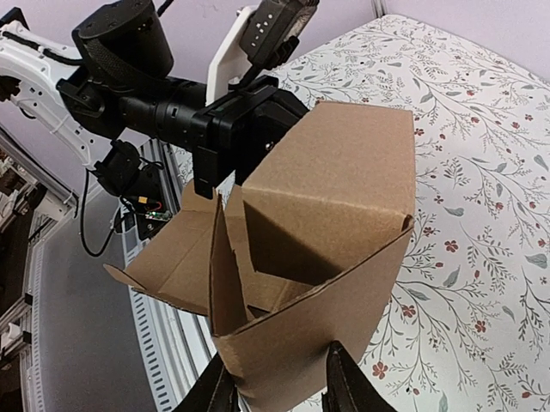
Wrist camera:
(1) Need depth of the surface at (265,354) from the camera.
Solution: Close to 0.070 m.
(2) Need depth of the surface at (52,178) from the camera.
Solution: Close to 0.616 m.
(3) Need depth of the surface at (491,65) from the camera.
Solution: Close to 0.440 m.
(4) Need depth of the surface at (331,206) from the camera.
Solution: Close to 0.091 m.
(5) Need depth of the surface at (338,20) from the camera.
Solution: Close to 0.690 m.
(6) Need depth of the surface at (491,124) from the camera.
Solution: Close to 0.374 m.
